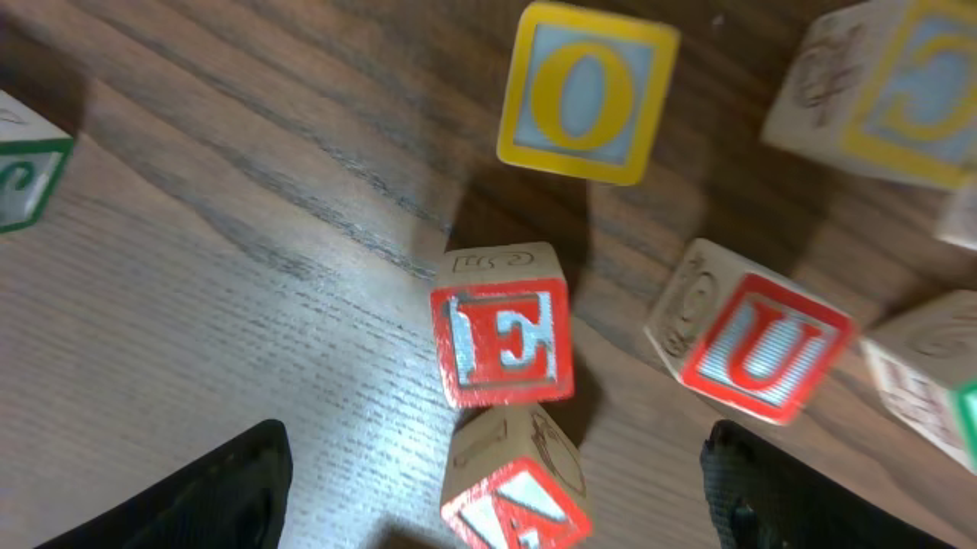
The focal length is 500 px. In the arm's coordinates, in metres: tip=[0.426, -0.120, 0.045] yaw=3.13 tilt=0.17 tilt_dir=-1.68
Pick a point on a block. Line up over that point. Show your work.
Block: pixel (591, 55)
Where the gripper would land: (487, 394)
Offset right in the image: about 0.019 m
Offset up in the image: about 0.072 m
Image right, in the arm's axes = (cos(yaw), sin(yaw)) = (cos(3.13), sin(3.13)) = (-1.000, 0.012)
Image up, in the arm's axes = (-sin(yaw), cos(yaw)) = (-0.012, -1.000)
Move = offset right * image right + offset up * image up = 0.019 * (-1.000, 0.012) + 0.072 * (-0.012, -1.000) = (-0.020, -0.072) m
New position = tip + move = (0.426, -0.120) + (-0.020, -0.072) = (0.406, -0.192) m
Length of the move = sqrt((-0.020)^2 + (-0.072)^2) = 0.075 m
Lined up before moving (within 0.02 m)? 0.075 >= 0.02, so no
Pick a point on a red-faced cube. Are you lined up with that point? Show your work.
Red-faced cube: pixel (499, 304)
Where the gripper would land: (487, 394)
Offset right in the image: about 0.003 m
Offset up in the image: about 0.022 m
Image right, in the arm's axes = (cos(yaw), sin(yaw)) = (cos(3.13), sin(3.13)) = (-1.000, 0.012)
Image up, in the arm's axes = (-sin(yaw), cos(yaw)) = (-0.012, -1.000)
Move = offset right * image right + offset up * image up = 0.003 * (-1.000, 0.012) + 0.022 * (-0.012, -1.000) = (-0.003, -0.022) m
New position = tip + move = (0.426, -0.120) + (-0.003, -0.022) = (0.423, -0.142) m
Length of the move = sqrt((-0.003)^2 + (-0.022)^2) = 0.022 m
Lined up (within 0.02 m)? 0.022 >= 0.02, so no
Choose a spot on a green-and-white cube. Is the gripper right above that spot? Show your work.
Green-and-white cube: pixel (35, 144)
Where the gripper would land: (487, 394)
Offset right in the image: about -0.109 m
Offset up in the image: about 0.055 m
Image right, in the arm's axes = (cos(yaw), sin(yaw)) = (cos(3.13), sin(3.13)) = (-1.000, 0.012)
Image up, in the arm's axes = (-sin(yaw), cos(yaw)) = (-0.012, -1.000)
Move = offset right * image right + offset up * image up = -0.109 * (-1.000, 0.012) + 0.055 * (-0.012, -1.000) = (0.108, -0.056) m
New position = tip + move = (0.426, -0.120) + (0.108, -0.056) = (0.534, -0.176) m
Length of the move = sqrt(0.108^2 + (-0.056)^2) = 0.122 m
Lined up (within 0.02 m)? 0.122 >= 0.02, so no
